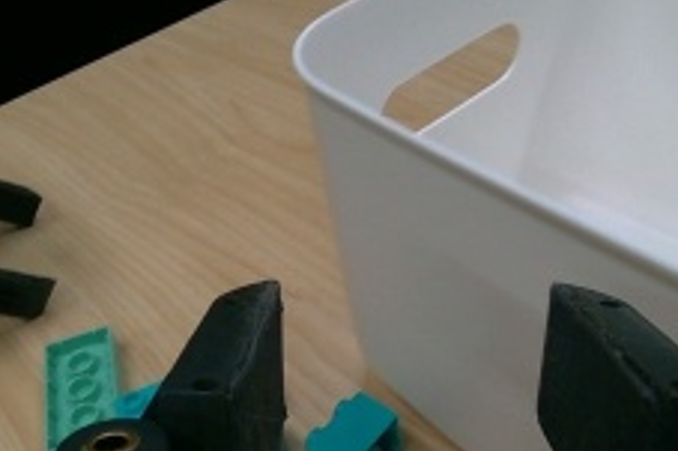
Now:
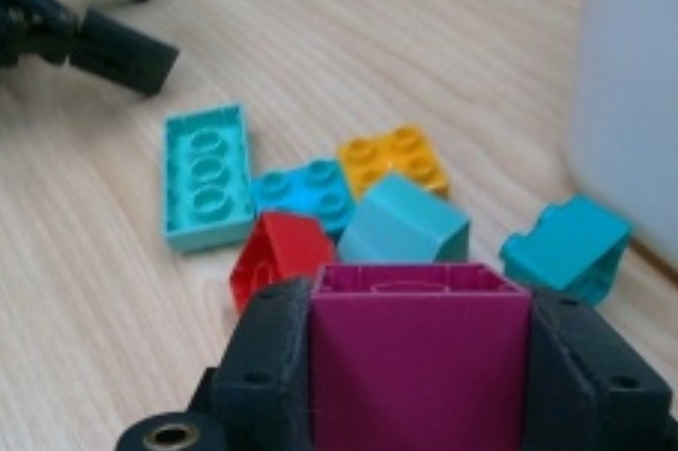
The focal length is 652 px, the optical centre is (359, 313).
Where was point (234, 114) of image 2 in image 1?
[103, 335]
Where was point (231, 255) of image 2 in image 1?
out of view
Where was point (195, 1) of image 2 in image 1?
[72, 223]
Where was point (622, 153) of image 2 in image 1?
[388, 356]
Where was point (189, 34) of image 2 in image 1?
[67, 255]
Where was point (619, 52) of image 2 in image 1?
[364, 295]
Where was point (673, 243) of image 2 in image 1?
[436, 417]
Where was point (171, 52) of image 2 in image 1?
[49, 283]
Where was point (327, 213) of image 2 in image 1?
hidden
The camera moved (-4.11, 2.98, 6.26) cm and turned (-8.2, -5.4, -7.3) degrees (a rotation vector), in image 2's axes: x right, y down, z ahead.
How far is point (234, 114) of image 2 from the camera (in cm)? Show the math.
In image 1: (103, 335)
Lens distortion: small
Without the rotation = (103, 335) rotated by (8.2, 5.4, 7.3) degrees = (175, 214)
Disparity in y = 214 - 114 = 100 px
Pixels from centre = 214 - 313 = -99 px
Depth = (focal length × move down - pixels from centre × move ahead) / disparity = (652 × 2.98 - (-99) × 6.26) / 100 = (1942.96 - (-619.74)) / 100 = 2562.7 / 100 = 25.6 cm
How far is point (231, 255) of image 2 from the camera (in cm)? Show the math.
In image 1: out of view, so can't triangulate
Depth by eye ≈ 22.9 cm
